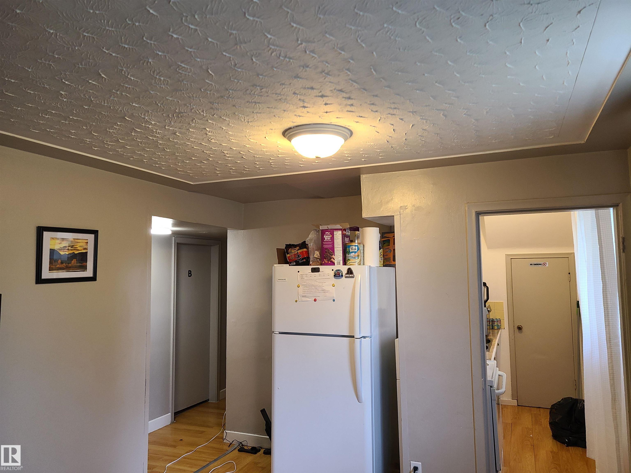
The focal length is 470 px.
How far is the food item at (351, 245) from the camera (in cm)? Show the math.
Edge pixels: (352, 226), (353, 265)
Actual size ≈ 29.1 cm
Size in the image = √((353 − 352)² + (265 − 226)²) = 39 px
Depth = focal length × actual size / size in the image = 470 × 29.1 / 39 = 350.7 cm
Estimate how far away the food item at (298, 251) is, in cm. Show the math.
Edge pixels: (285, 252), (308, 252)
Actual size ≈ 18.2 cm
Size in the image = 308 − 285 = 23 px
Depth = focal length × actual size / size in the image = 470 × 18.2 / 23 = 371.9 cm
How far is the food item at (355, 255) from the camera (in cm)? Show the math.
Edge pixels: (354, 242), (354, 265)
Actual size ≈ 16.3 cm
Size in the image = 265 − 242 = 23 px
Depth = focal length × actual size / size in the image = 470 × 16.3 / 23 = 333.1 cm
